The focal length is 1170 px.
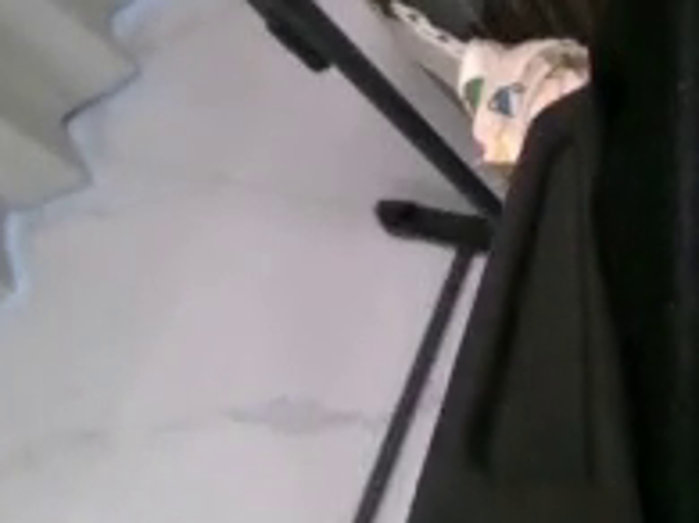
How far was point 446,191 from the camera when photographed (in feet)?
4.524

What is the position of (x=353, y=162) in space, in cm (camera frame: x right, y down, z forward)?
(0.8, -12.3, 147.4)

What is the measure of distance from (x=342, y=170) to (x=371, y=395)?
0.996ft

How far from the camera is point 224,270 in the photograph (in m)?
1.503

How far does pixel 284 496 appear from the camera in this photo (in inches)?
52.54

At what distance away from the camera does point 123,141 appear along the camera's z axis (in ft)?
5.470

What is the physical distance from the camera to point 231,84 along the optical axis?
5.336 ft

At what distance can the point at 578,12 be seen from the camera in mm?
1330

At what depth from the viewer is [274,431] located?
1.374 meters

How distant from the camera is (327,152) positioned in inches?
59.12

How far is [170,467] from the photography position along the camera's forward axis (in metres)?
1.422

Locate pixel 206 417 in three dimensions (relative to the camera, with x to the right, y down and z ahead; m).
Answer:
(-0.160, 0.179, 1.425)

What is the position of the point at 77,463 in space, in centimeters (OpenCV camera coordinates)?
(-31.7, 23.9, 149.0)
